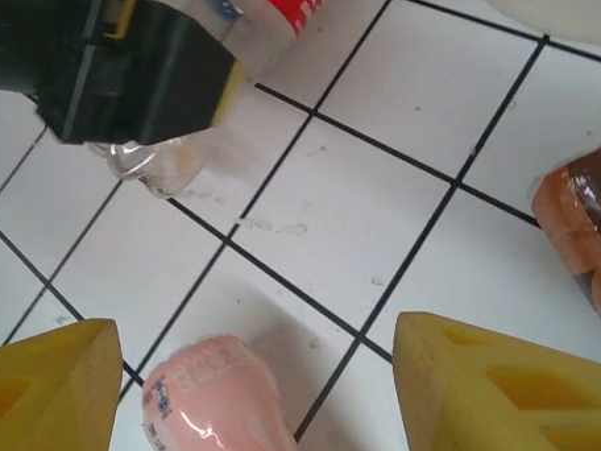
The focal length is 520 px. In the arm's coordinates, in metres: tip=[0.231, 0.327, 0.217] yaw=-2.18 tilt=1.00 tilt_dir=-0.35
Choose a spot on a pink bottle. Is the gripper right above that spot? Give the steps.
Pink bottle: pixel (212, 406)
Going straight down, the gripper lands at: (404, 393)
Error right in the picture ≈ -0.075 m
Error up in the picture ≈ -0.006 m
Picture right, in the arm's axes = (cos(yaw), sin(yaw)) = (cos(-2.18), sin(-2.18)) = (-0.572, -0.820)
Picture up, in the arm's axes = (-sin(yaw), cos(yaw)) = (0.820, -0.572)
Move = error right × picture right + error up × picture up = -0.075 × (-0.572, -0.820) + (-0.006) × (0.820, -0.572) = (0.038, 0.065) m
Target = tip + move = (0.231, 0.327) + (0.038, 0.065) = (0.269, 0.392) m
Length of the move = √(0.038² + 0.065²) = 0.075 m
Lined up (within 0.02 m)? 0.075 ≥ 0.02, so no
